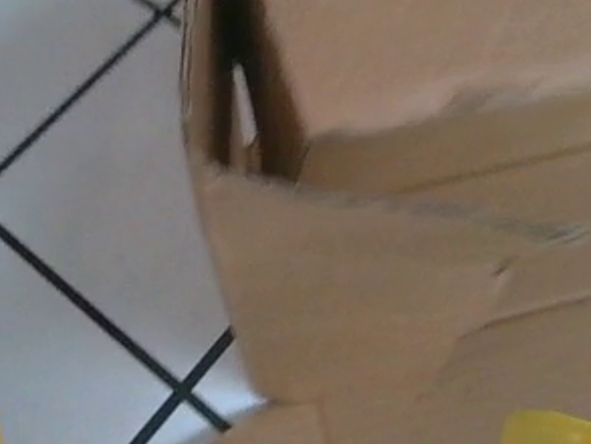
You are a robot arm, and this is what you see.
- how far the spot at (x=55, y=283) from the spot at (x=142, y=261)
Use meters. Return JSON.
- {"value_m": 0.029}
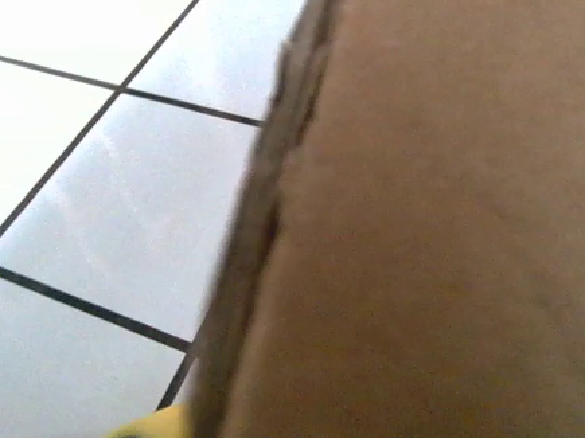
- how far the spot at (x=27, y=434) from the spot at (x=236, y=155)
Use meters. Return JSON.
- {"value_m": 0.124}
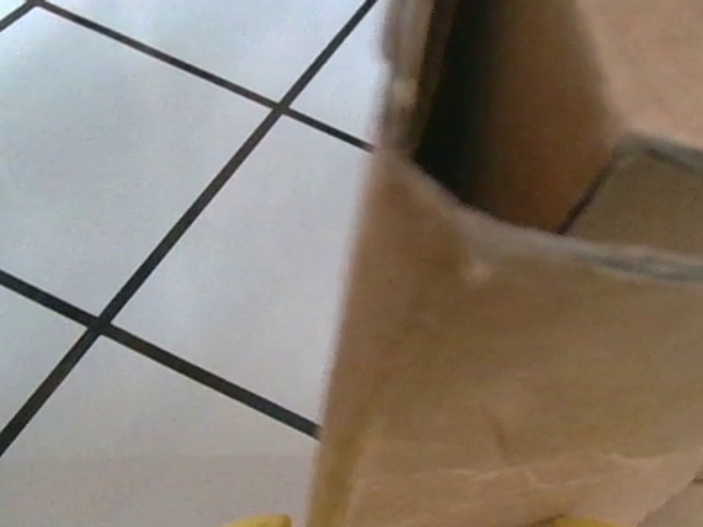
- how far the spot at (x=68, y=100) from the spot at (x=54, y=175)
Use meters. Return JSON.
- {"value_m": 0.033}
